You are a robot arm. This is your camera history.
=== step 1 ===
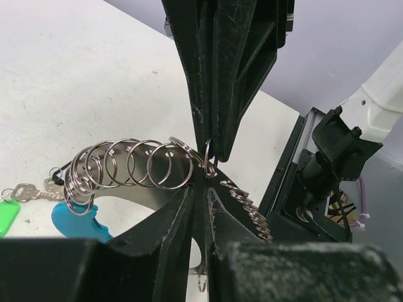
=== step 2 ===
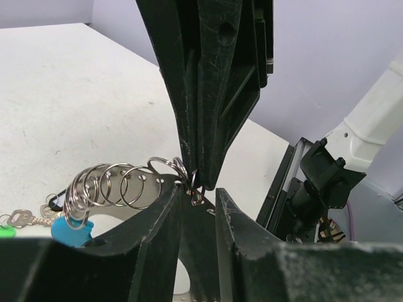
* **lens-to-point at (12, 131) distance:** 16.8 inches
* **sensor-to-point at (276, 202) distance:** 20.2 inches
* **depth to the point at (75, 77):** 23.6 inches
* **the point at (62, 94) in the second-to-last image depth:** 18.1 inches
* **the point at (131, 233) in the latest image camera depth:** 3.3 inches
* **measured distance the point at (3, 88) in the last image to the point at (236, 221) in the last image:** 21.7 inches
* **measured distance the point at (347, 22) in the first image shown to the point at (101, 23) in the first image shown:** 22.2 inches
